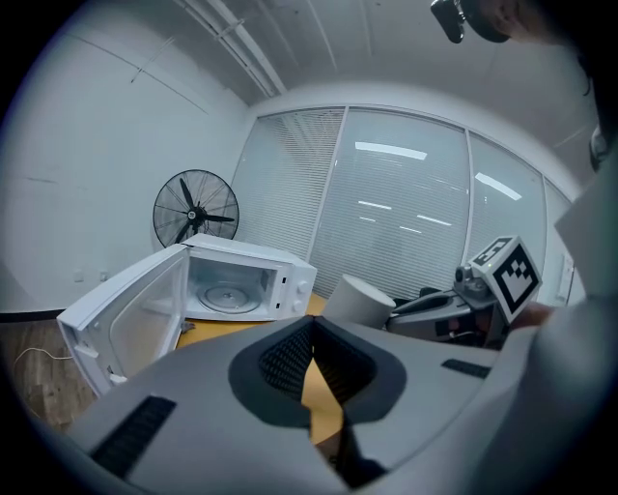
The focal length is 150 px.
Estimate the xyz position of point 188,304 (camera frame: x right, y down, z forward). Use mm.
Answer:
(-397, 187, 376)

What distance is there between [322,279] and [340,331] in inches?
39.13

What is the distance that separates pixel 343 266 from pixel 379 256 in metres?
0.259

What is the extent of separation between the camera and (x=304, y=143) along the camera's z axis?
116.3 cm

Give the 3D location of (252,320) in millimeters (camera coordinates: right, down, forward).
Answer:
(-208, 263, 468)

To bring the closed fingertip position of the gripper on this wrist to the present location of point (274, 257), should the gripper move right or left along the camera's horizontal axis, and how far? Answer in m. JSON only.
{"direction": "left", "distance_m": 0.134}

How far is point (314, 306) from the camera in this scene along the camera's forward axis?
765 millimetres

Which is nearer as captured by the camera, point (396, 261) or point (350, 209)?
point (396, 261)

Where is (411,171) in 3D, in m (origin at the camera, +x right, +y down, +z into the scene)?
(0.726, -0.542, 0.859)

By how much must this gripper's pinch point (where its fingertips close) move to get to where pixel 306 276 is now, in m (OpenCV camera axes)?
(-0.023, 0.052, 0.407)

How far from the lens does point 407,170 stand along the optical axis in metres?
0.868

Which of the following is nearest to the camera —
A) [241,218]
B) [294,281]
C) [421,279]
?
[294,281]

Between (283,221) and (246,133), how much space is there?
129.1 cm

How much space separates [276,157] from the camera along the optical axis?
1.258 metres

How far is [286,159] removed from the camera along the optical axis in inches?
47.96

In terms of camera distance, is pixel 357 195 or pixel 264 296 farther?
pixel 357 195

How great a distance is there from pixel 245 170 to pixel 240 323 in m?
1.508

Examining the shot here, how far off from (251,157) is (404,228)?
160.8cm

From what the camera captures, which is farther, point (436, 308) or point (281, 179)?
point (281, 179)

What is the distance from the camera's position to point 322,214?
107.4 cm

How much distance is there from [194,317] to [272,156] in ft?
4.732

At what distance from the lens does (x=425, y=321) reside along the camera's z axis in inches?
5.11

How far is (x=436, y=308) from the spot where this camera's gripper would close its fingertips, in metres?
0.150

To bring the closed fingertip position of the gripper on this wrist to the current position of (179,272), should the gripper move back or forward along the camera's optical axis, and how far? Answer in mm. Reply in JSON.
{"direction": "forward", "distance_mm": 177}

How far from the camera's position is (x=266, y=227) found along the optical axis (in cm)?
124.7

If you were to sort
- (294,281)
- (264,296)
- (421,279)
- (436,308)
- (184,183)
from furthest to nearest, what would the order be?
1. (184,183)
2. (421,279)
3. (264,296)
4. (294,281)
5. (436,308)

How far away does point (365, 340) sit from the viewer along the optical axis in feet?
0.208
